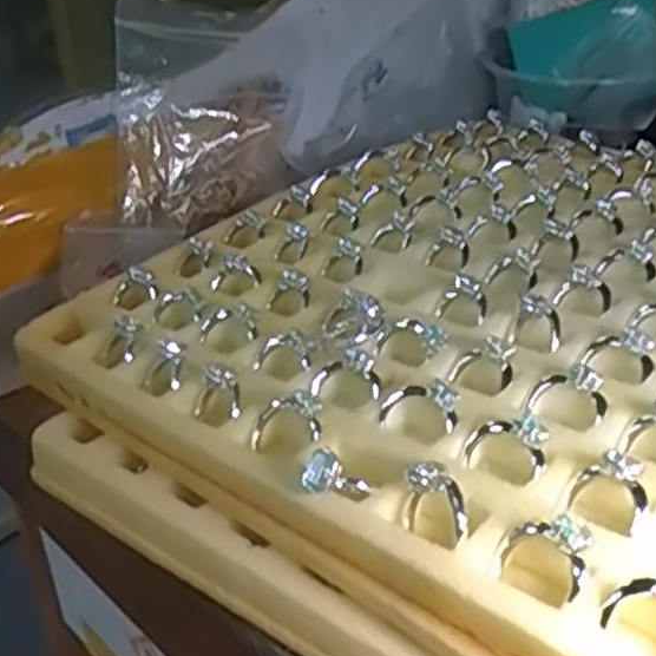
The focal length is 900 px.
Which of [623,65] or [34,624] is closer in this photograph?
[623,65]

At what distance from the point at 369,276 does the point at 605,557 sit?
14.1 cm

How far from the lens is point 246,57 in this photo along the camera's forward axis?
1.335 ft

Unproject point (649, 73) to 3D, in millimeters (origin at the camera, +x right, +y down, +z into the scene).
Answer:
(157, -124, 441)

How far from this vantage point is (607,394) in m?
0.229

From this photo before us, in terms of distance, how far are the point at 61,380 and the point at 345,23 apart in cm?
24.7

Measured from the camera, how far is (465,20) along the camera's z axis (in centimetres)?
48.5

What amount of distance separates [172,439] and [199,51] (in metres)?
0.211

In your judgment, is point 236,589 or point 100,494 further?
point 100,494

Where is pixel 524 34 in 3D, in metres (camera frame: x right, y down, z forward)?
(0.100, -0.150, 0.460)

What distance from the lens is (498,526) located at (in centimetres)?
19.4

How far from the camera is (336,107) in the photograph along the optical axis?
17.82 inches

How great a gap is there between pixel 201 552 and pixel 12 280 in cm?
19.0

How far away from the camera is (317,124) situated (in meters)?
0.448

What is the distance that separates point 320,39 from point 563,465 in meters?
0.286

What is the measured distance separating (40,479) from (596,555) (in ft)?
0.559

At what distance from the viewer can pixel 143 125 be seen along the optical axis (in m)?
0.371

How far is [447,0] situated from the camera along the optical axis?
0.474 metres

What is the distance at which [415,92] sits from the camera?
1.564 ft

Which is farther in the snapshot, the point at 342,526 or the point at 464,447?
the point at 464,447

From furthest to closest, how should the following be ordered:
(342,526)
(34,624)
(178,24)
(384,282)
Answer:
(34,624) > (178,24) > (384,282) > (342,526)

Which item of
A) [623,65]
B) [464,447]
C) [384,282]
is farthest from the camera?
[623,65]

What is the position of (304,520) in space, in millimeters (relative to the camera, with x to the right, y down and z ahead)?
(-5, 45, 208)
